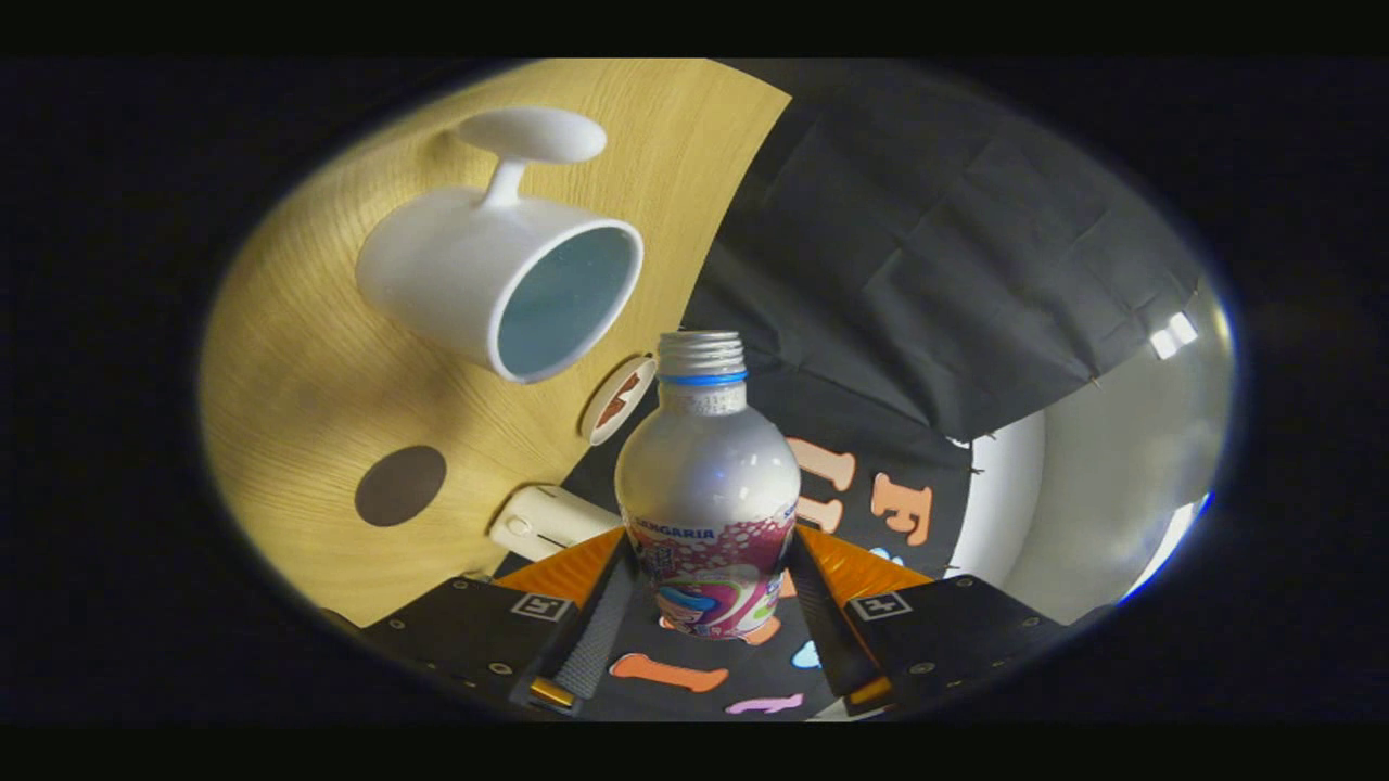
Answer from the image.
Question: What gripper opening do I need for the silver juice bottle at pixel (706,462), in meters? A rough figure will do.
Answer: 0.06 m

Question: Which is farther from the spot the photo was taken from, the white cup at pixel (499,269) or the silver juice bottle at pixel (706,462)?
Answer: the silver juice bottle

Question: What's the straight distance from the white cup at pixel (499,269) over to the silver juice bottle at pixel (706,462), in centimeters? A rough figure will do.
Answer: 8 cm

